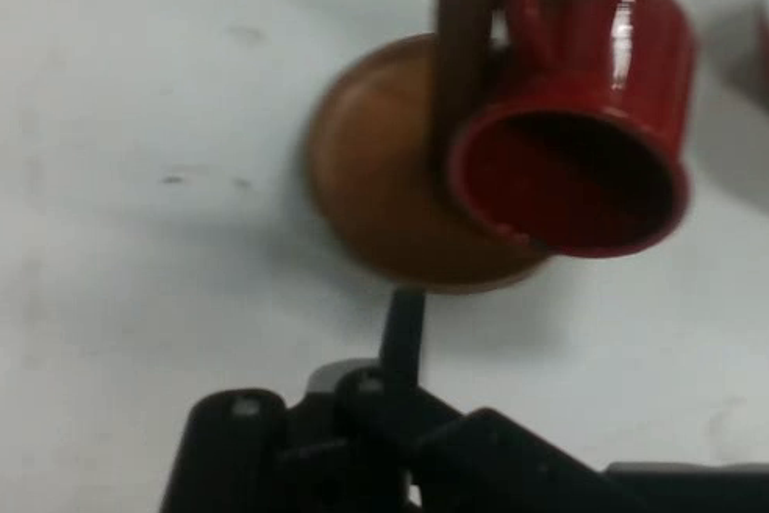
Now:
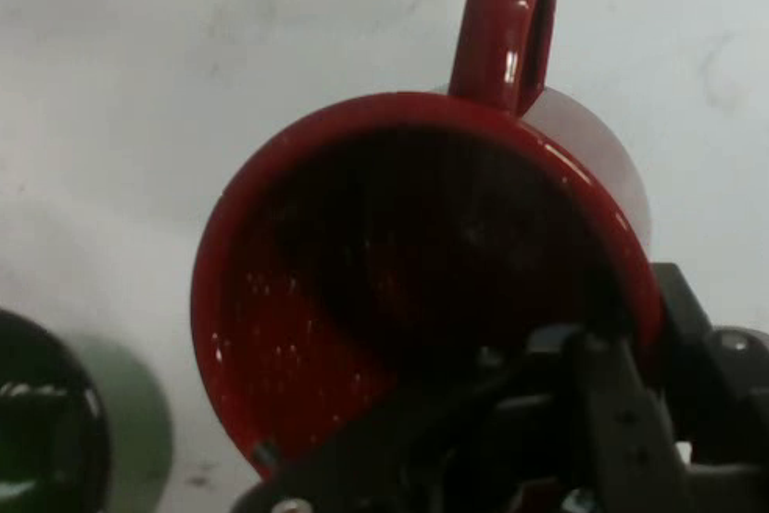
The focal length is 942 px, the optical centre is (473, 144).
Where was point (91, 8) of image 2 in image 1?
[200, 327]
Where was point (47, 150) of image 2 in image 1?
[142, 452]
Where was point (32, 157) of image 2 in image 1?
[127, 457]
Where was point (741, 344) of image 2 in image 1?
on the gripper
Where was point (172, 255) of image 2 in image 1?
out of view
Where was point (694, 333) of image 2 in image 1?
on the gripper
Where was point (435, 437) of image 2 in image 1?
out of view
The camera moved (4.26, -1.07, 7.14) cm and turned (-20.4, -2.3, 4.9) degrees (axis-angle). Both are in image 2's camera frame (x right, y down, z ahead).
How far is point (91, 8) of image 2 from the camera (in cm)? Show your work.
In image 1: (200, 327)
Lens distortion: small
Corrected for the turn = (200, 327) rotated by (20.4, 2.3, -4.9) degrees = (245, 9)
Disparity in x = 245 − 91 = 154 px
Pixels from centre = 245 − 473 = -228 px
Depth = (focal length × move right − pixels from centre × move ahead) ÷ disparity = (942 × 4.26 − (-228) × 7.14) ÷ 154 = (4012.92 − (-1627.92)) ÷ 154 = 5640.84 ÷ 154 = 36.6 cm
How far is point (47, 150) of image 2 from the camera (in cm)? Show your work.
In image 1: (142, 452)
Lens distortion: small
Corrected for the turn = (142, 452) rotated by (20.4, 2.3, -4.9) degrees = (212, 129)
Disparity in x = 212 − 47 = 165 px
Pixels from centre = 212 − 473 = -261 px
Depth = (focal length × move right − pixels from centre × move ahead) ÷ disparity = (942 × 4.26 − (-261) × 7.14) ÷ 165 = (4012.92 − (-1863.54)) ÷ 165 = 5876.46 ÷ 165 = 35.6 cm
